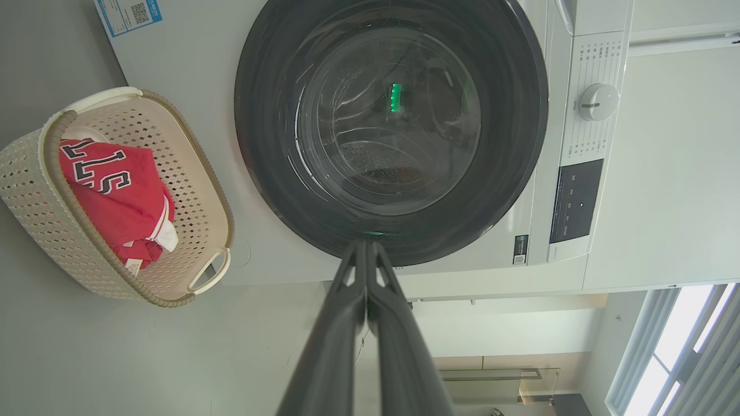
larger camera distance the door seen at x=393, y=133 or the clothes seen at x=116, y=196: The door
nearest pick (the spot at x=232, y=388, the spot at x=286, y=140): The spot at x=286, y=140
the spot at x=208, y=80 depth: 42.6 centimetres
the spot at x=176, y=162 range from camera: 43.9 centimetres
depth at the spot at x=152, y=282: 37.9 centimetres
